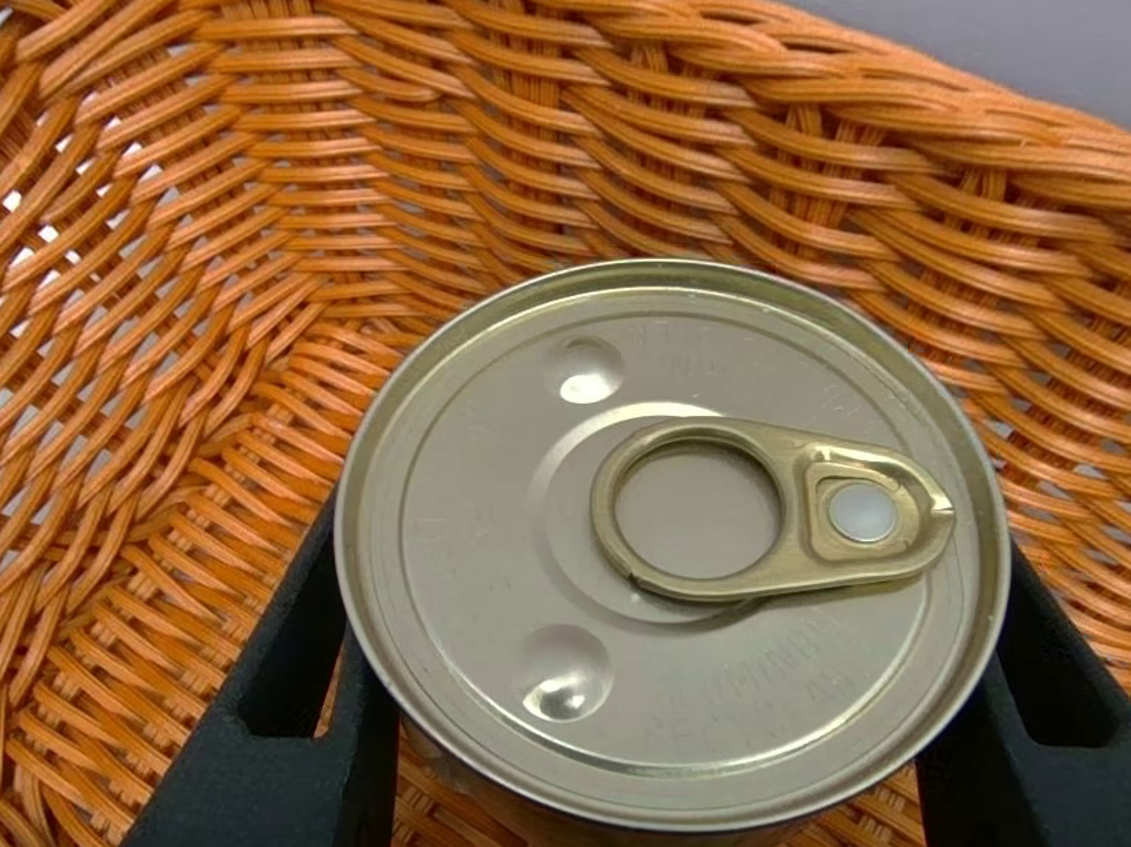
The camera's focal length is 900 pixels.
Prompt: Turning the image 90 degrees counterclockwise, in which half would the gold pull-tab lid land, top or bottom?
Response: top

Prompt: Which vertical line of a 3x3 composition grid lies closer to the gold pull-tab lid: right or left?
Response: right

